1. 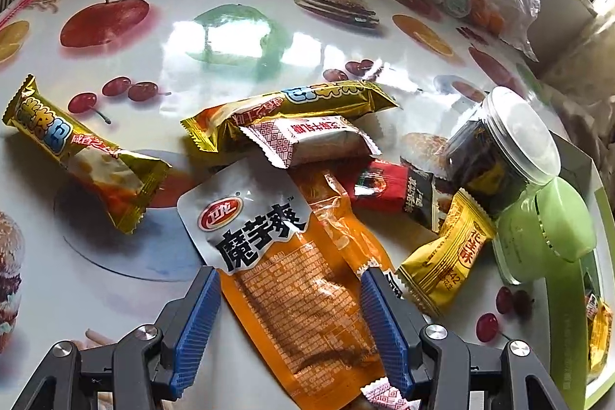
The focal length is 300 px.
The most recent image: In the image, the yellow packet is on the right.
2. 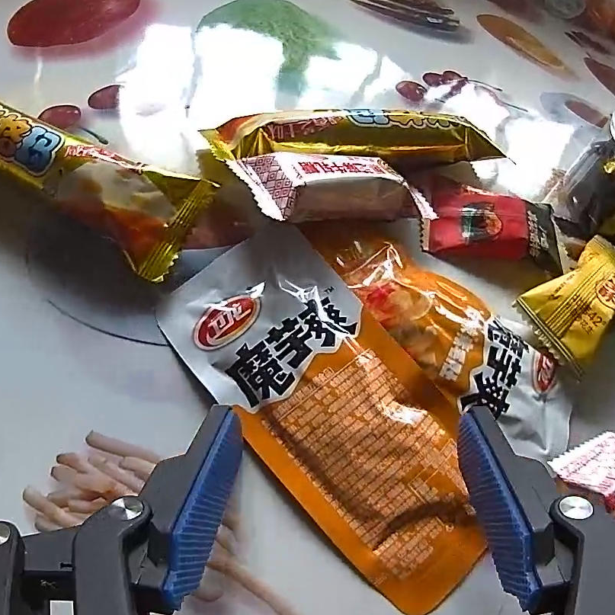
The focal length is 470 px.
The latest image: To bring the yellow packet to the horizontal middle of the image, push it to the right.
